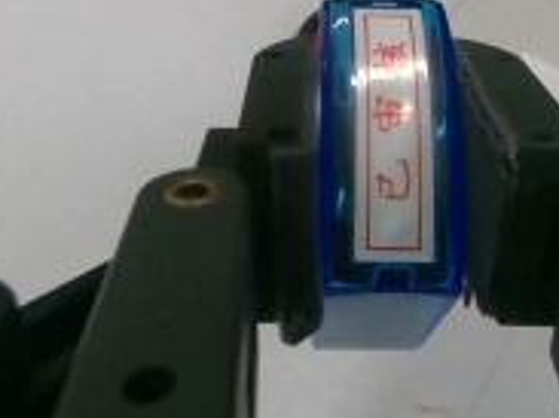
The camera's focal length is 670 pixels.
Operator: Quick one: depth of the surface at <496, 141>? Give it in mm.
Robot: Maybe 85 mm.
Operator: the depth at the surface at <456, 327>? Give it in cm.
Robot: Looks like 22.9 cm.
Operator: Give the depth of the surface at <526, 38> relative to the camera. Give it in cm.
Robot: I'd estimate 29.8 cm.
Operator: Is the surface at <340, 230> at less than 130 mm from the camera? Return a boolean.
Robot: true
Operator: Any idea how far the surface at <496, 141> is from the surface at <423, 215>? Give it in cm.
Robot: Looks like 1.4 cm.
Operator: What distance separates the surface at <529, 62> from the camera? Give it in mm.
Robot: About 289 mm.
